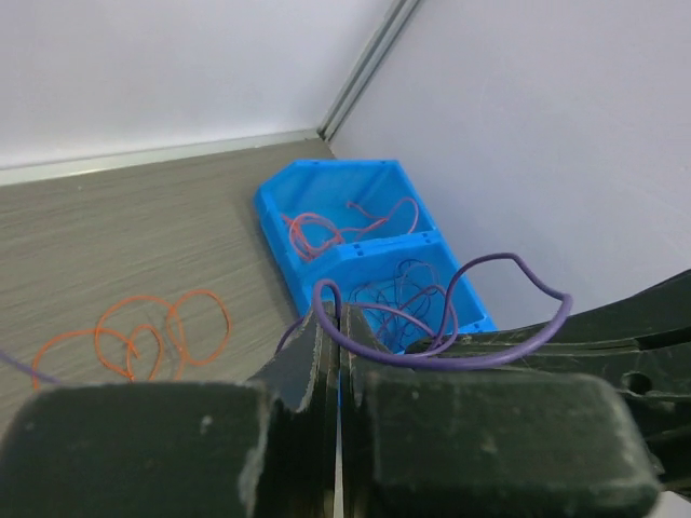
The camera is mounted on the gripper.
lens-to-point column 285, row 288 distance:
60.2 cm
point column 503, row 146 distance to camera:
64.5 cm
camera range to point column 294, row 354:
9.6 cm
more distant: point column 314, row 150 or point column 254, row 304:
Point column 314, row 150
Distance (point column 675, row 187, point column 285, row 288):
51.4 cm
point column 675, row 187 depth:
51.4 cm
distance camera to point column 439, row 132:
71.2 cm
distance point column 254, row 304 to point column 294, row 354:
48.3 cm
